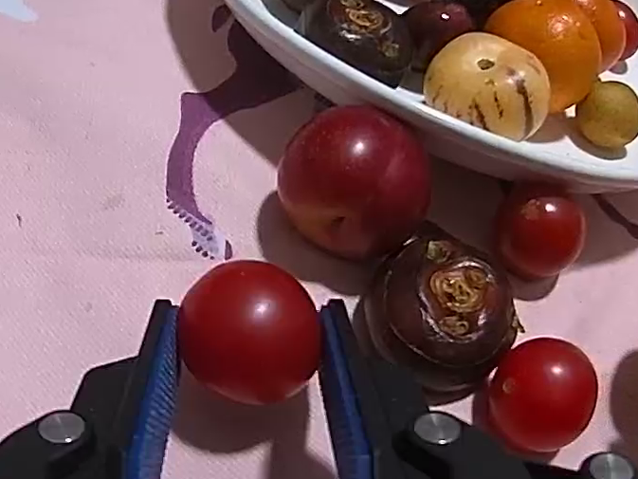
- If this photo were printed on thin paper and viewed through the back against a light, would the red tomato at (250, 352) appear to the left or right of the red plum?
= right
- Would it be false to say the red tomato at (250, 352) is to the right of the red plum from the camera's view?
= yes
